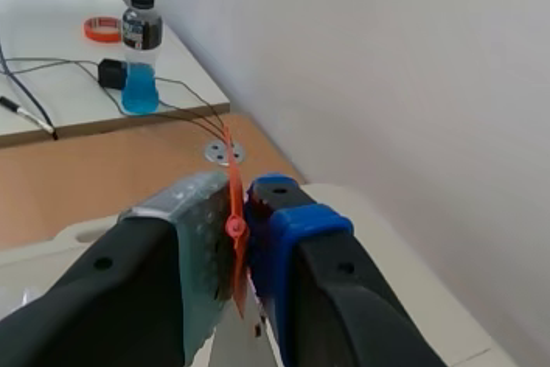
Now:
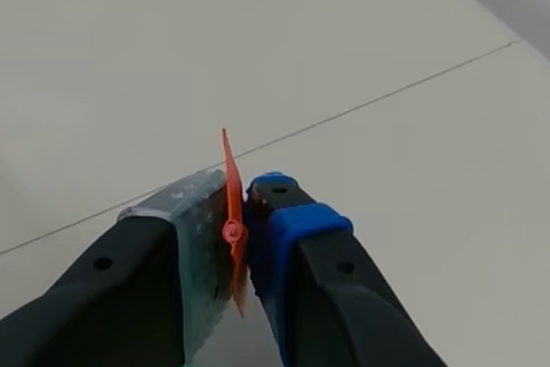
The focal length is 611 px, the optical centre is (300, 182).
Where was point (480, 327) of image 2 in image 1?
out of view
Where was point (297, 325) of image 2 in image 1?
on the gripper
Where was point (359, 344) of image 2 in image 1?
on the gripper
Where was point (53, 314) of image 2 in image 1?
on the gripper
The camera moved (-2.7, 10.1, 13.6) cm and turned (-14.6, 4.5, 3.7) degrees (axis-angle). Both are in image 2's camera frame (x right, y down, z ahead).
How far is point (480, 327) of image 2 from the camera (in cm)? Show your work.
In image 1: out of view, so can't triangulate
Depth: about 31.2 cm
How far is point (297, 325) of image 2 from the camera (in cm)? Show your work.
In image 1: it moves with the camera, so can't triangulate
Depth: about 10.1 cm
